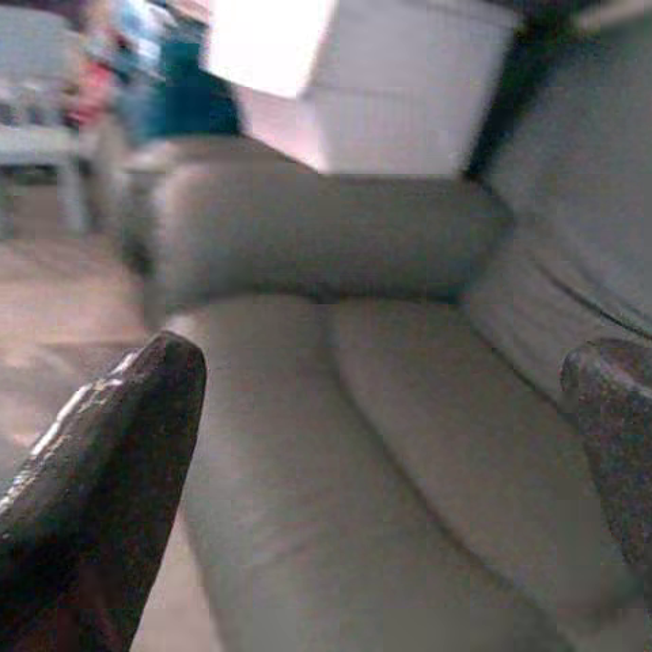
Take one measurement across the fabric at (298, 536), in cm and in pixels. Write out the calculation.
Real span ≈ 22.3 cm
Edge pixels: (211, 599), (396, 466)
Span in the image = √((396 − 211)² + (599 − 466)²) = 228 px
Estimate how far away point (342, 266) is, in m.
0.874
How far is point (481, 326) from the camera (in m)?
0.864
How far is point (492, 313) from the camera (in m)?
0.854
